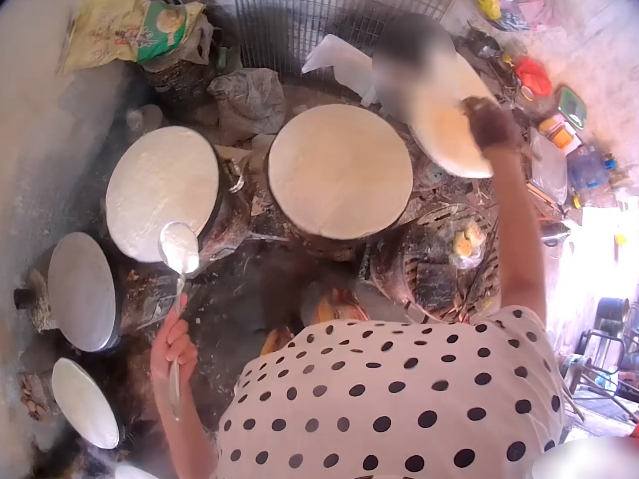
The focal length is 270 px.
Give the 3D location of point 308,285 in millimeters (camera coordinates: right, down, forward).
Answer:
(-61, 256, 1453)

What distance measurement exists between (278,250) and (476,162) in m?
1.15

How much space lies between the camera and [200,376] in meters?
1.42

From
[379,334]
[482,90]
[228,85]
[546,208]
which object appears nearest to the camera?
[379,334]

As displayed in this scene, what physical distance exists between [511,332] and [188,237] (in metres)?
0.53

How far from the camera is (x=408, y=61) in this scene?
26.63 inches

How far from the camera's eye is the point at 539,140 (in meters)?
0.92

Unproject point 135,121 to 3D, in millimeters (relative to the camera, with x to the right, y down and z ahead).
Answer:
(-1014, -668, 1105)

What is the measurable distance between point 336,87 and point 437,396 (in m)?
1.76

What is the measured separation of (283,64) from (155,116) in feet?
2.80

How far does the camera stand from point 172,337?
349 millimetres

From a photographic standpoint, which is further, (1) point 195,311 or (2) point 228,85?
(1) point 195,311

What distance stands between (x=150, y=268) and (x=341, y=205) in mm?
759

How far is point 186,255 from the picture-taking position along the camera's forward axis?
1.494 feet

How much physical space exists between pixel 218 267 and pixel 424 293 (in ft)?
3.97

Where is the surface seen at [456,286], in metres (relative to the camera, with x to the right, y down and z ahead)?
(0.433, 0.144, 0.748)

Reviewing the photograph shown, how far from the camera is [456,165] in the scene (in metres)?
0.69

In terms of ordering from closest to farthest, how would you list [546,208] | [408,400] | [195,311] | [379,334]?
[408,400], [379,334], [546,208], [195,311]

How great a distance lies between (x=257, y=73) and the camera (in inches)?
49.62

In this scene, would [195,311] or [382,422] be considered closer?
[382,422]

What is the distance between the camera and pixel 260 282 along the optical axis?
1493 millimetres

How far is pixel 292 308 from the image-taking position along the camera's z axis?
4.815 feet

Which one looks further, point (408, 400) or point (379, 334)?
point (379, 334)
